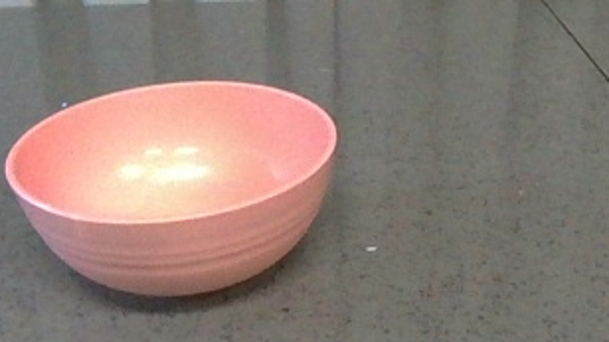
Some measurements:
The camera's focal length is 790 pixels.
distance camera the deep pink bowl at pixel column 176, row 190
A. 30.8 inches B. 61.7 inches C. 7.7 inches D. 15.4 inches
D. 15.4 inches

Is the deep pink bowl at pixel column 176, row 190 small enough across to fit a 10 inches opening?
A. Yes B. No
A. Yes

